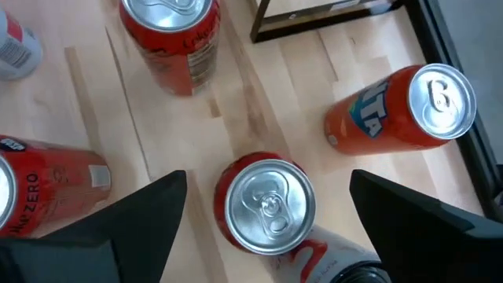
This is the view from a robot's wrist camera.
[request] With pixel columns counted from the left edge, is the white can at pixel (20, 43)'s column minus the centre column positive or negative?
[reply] negative
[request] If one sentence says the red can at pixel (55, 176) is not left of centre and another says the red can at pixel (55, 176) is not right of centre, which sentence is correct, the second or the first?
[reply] the second
